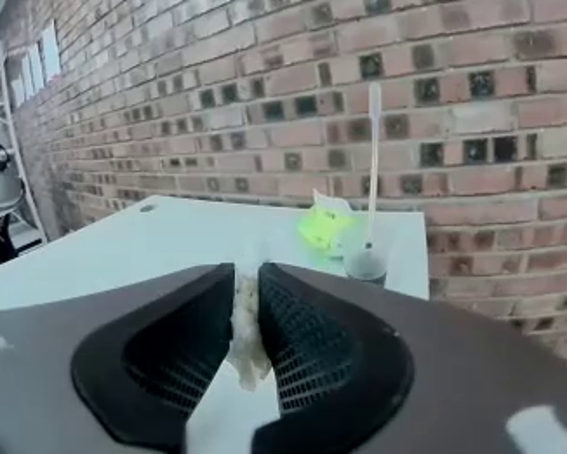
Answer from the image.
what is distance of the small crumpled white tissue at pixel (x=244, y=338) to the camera Roughly 12.1 cm from the viewpoint.
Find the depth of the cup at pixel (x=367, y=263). Roughly 34.3 cm from the viewpoint.
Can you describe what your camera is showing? My gripper's two dark fingers are closed around a crumpled whitish item above a white table, with a bright yellow-green item and a small container holding a thin pale stick near a brick wall.
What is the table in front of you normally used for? It gives people a flat surface to put things on or work at.
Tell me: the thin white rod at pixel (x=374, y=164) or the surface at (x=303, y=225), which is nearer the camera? The thin white rod at pixel (x=374, y=164) is closest.
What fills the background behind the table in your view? A brick wall
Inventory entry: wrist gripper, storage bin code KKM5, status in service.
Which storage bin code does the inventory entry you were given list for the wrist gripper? The entry lists storage bin code KKM5.
